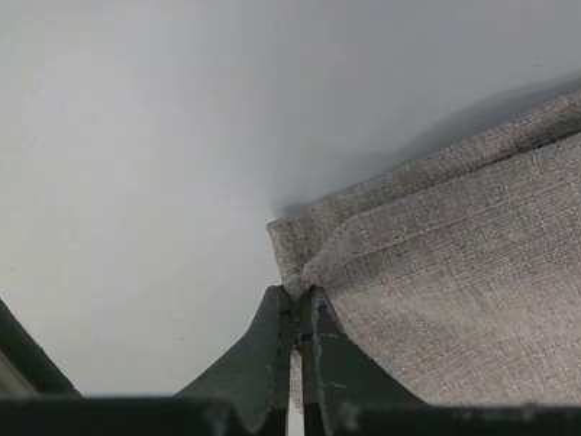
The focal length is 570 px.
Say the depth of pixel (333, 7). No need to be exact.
about 14 cm
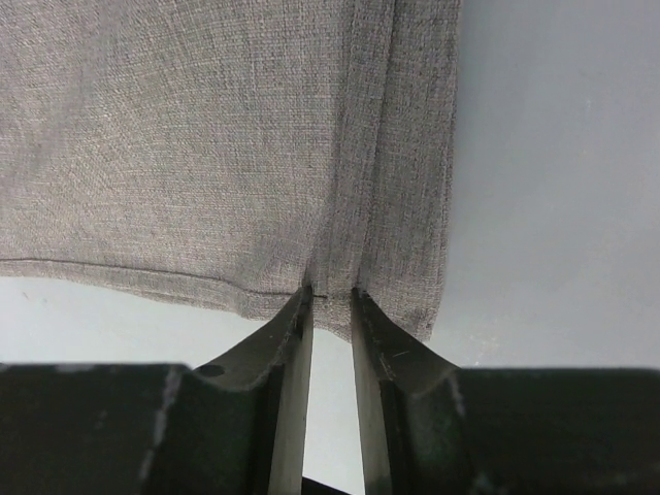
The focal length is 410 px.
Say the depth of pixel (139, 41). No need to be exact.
about 14 cm
